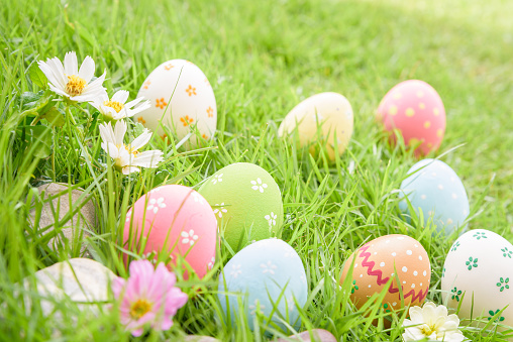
### From the camera, how far is the peach egg with red zigzag near x=387, y=268?
[1] 2.143 m [2] 0.399 m [3] 0.699 m [4] 1.224 m
[2] 0.399 m

### Tell me how far it is between the easter egg near x=174, y=226 and the gray stone near x=74, y=283.
[1] 0.116 m [2] 0.221 m [3] 0.061 m [4] 0.421 m
[3] 0.061 m

### What's the z-distance of the easter egg near x=174, y=226 from the camera?
[1] 0.171 m [2] 0.037 m [3] 0.079 m [4] 0.369 m
[4] 0.369 m

### farther from camera: the gray stone near x=74, y=283 or the green egg with white flowers near x=244, y=203?
[1] the gray stone [2] the green egg with white flowers
[2] the green egg with white flowers

### Has the spot at x=34, y=224 got more than 0.2 m of space between it and the camera?
[1] Yes [2] No
[1] Yes

### depth of the spot at x=198, y=103
[1] 0.896 m [2] 0.485 m [3] 0.262 m
[2] 0.485 m

### I want to know how far the spot at x=160, y=200 is from the camera.
[1] 0.691 m [2] 0.204 m [3] 1.273 m [4] 0.375 m
[4] 0.375 m

